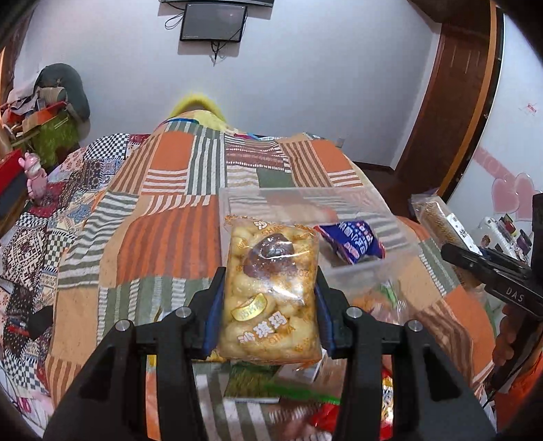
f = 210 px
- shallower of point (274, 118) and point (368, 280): Point (368, 280).
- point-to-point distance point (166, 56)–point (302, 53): 95.8 cm.
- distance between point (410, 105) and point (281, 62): 149.0 cm.
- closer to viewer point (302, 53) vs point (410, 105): Point (302, 53).
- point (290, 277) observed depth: 9.7 cm.
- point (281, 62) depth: 121.3 cm.
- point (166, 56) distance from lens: 96.2 cm.
